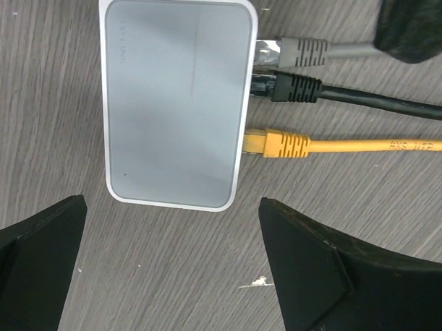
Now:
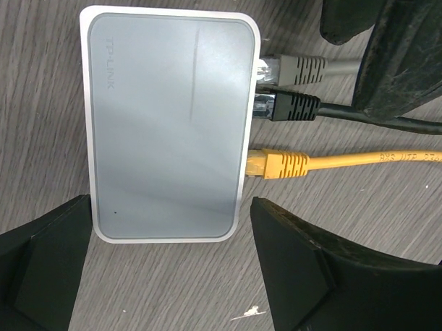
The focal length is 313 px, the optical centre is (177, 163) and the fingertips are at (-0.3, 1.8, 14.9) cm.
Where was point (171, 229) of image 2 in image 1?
[176, 195]
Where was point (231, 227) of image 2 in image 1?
[230, 197]
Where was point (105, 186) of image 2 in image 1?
[117, 152]
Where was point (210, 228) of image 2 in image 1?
[211, 198]
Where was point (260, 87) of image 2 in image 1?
[260, 68]
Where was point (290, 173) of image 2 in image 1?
[290, 153]
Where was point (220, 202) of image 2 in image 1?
[219, 175]
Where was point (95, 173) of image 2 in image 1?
[109, 140]
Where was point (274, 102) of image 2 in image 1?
[274, 83]
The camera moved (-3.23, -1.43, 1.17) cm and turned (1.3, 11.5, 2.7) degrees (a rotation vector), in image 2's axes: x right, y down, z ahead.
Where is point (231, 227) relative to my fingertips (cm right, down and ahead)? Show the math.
Match in image 1: (230, 197)
Lens distortion: small
Corrected for the turn = (230, 197) rotated by (-1.3, -11.5, -2.7) degrees = (168, 203)
Disparity in x = 168 - 231 = -63 px
Pixels from centre = 168 - 177 = -9 px
Depth = (focal length * move right - pixels from centre * move ahead) / disparity = (313 * (-3.23) - (-9) * 1.17) / (-63) = (-1010.99 - (-10.53)) / (-63) = -1000.46 / (-63) = 15.9 cm
Right of the camera = (x - centre x) * depth / focal length = (231 - 177) * 15.9 / 313 = 2.7 cm
Down from the camera = (y - centre y) * depth / focal length = (227 - 163) * 15.9 / 313 = 3.3 cm
Offset = (right, down, depth) - fingertips = (2.7, 3.3, 15.9) - (-0.3, 1.8, 14.9) = (3.0, 1.5, 1.0) cm
Would the fingertips close on that exact spot? maybe
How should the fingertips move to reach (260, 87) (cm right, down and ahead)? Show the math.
Match in image 1: (260, 68)
Lens distortion: small
Corrected for the turn = (260, 68) rotated by (-1.3, -11.5, -2.7) degrees = (191, 76)
Disparity in x = 191 - 260 = -69 px
Pixels from centre = 191 - 177 = 14 px
Depth = (focal length * move right - pixels from centre * move ahead) / disparity = (313 * (-3.23) - 14 * 1.17) / (-69) = (-1010.99 - 16.38) / (-69) = -1027.37 / (-69) = 14.9 cm
Right of the camera = (x - centre x) * depth / focal length = (260 - 177) * 14.9 / 313 = 4.0 cm
Down from the camera = (y - centre y) * depth / focal length = (87 - 163) * 14.9 / 313 = -3.6 cm
Offset = (right, down, depth) - fingertips = (4.0, -3.6, 14.9) - (-0.3, 1.8, 14.9) = (4.3, -5.4, 0.0) cm
Would the fingertips close on that exact spot? no
